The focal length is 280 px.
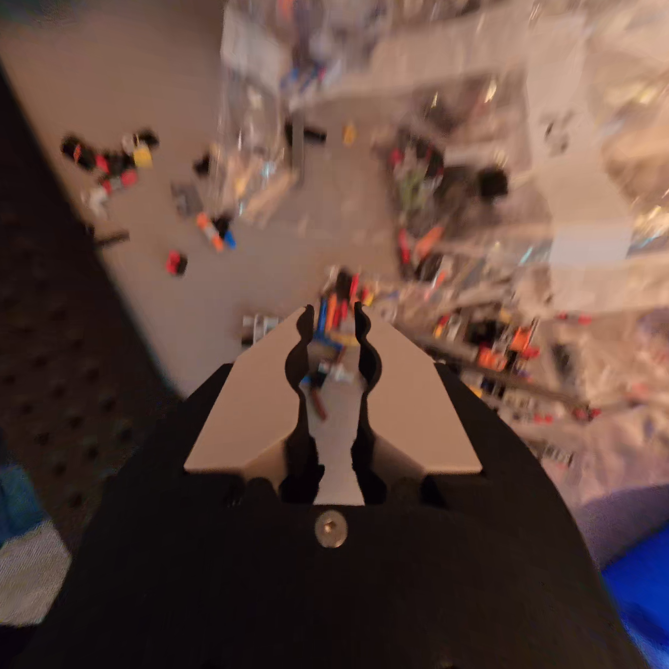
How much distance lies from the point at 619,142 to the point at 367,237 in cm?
18.1

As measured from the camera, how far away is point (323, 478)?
20.1 centimetres

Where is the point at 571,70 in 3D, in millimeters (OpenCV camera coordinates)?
(156, -174, 185)

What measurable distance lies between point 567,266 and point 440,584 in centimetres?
20.9

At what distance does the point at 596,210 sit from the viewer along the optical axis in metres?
0.170

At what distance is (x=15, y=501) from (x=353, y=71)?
0.508 metres

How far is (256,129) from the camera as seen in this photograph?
0.210 meters

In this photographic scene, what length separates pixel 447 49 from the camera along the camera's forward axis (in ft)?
0.619

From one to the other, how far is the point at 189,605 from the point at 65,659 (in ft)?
0.049

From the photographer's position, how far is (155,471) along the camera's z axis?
0.062 metres

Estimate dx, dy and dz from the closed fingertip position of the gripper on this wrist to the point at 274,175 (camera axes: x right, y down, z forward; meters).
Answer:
(-0.044, -0.102, 0.054)

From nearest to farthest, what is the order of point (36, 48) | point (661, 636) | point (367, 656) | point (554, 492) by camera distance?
1. point (367, 656)
2. point (554, 492)
3. point (661, 636)
4. point (36, 48)

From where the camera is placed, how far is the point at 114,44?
0.682 ft

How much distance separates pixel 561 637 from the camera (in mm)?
39

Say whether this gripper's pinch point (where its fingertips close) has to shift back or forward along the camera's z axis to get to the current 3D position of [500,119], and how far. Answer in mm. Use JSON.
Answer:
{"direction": "forward", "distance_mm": 32}

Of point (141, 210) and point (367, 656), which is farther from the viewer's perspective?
point (141, 210)

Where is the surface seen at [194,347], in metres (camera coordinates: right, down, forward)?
(-0.100, 0.009, 0.201)

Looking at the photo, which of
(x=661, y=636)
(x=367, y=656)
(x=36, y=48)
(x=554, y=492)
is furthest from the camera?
(x=36, y=48)

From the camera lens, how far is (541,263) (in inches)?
7.22

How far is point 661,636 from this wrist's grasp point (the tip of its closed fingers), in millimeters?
260

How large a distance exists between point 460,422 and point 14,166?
29.1 cm

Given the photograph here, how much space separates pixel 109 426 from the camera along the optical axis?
0.568 feet

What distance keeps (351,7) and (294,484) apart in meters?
0.348

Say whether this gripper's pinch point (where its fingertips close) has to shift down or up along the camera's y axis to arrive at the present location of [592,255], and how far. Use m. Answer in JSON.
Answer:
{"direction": "up", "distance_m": 0.035}

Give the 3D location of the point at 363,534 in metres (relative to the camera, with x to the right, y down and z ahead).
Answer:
(0.005, 0.035, 0.049)

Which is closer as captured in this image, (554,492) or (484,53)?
(554,492)

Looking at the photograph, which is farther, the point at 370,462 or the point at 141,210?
the point at 141,210
